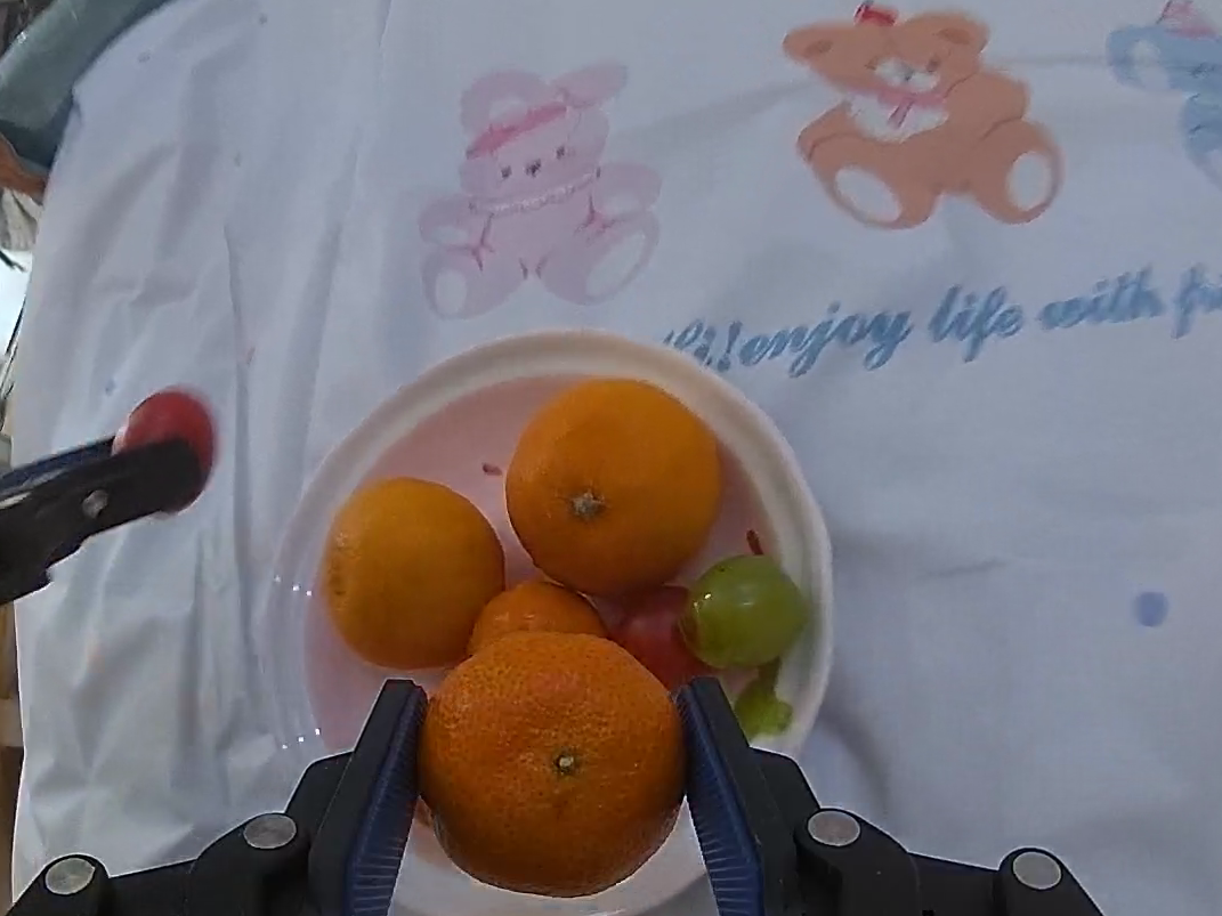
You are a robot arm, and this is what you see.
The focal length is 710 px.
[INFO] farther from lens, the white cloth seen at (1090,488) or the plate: the plate
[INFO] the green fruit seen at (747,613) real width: 31 mm
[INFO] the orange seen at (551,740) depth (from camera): 98 mm
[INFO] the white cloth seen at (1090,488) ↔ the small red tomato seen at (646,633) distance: 140 mm
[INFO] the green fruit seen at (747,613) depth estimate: 169 mm
